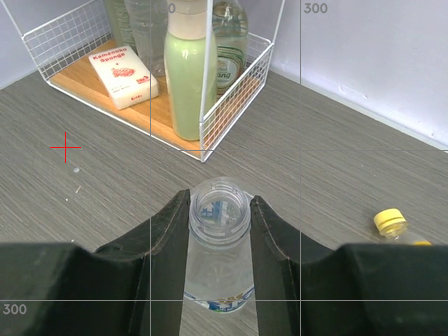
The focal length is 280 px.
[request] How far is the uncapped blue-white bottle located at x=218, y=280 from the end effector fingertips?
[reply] roughly 4.2 centimeters
